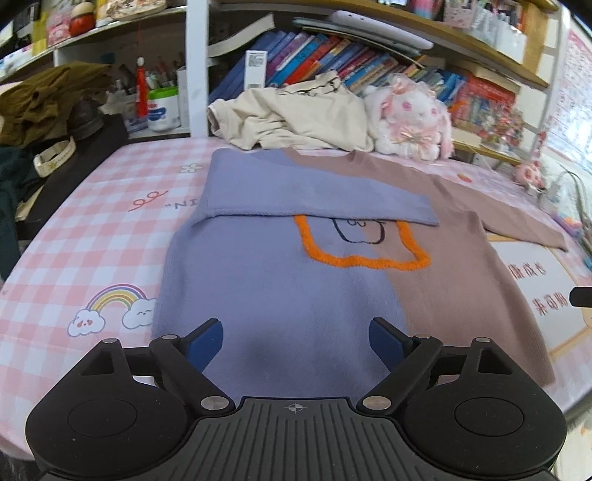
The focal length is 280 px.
**Question:** Quick sanity check: the spot at 124,160 more than 75 centimetres out from the camera? Return JSON.
**Answer:** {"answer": false}

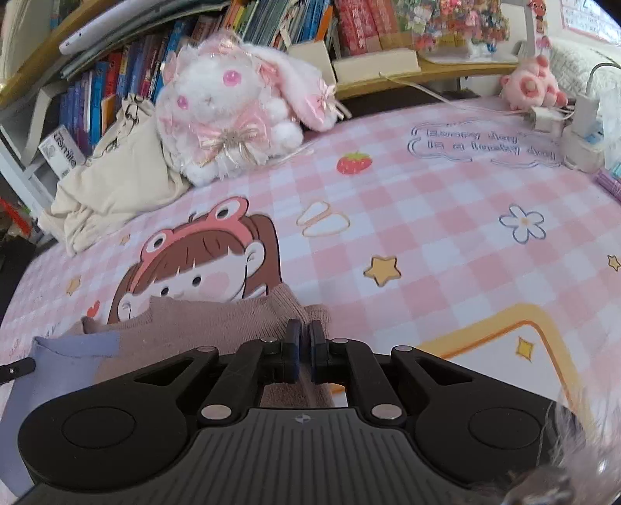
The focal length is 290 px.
**Question:** Quick sanity check: the spot at 411,43 more than 18 centimetres out from the camera? Return JSON.
**Answer:** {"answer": true}

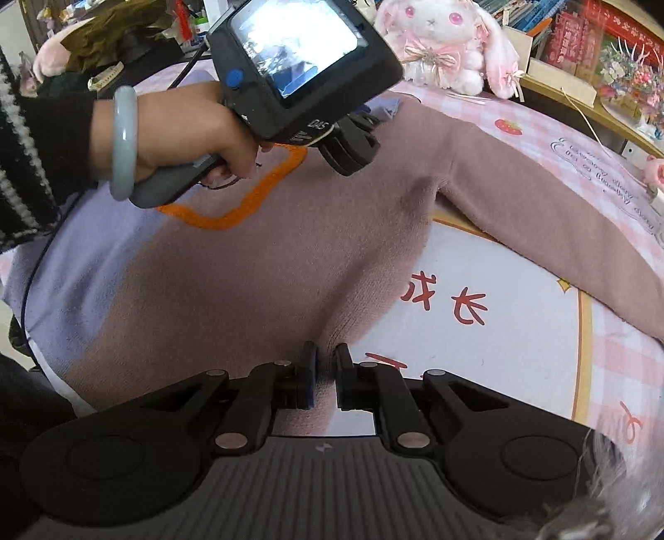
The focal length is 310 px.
**Question:** Quick sanity check: the spot at 104,367 more than 7 centimetres out from the camera? Return JSON.
**Answer:** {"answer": true}

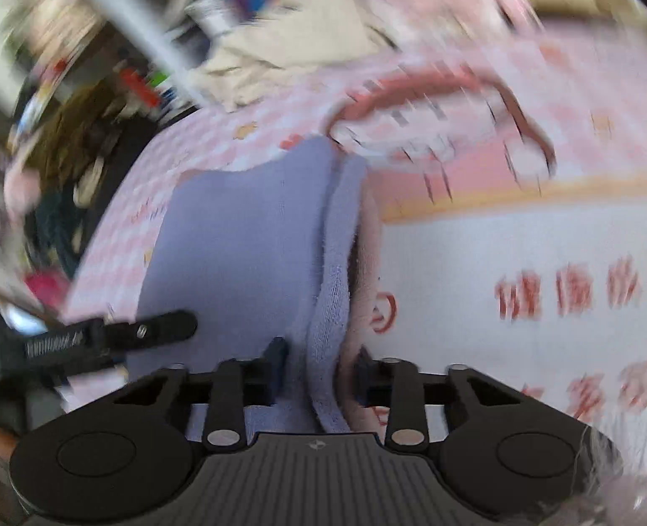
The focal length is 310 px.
**Question:** Quick sanity check: the spot at 210,383 more than 20 centimetres out from the camera? Return JSON.
**Answer:** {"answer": false}

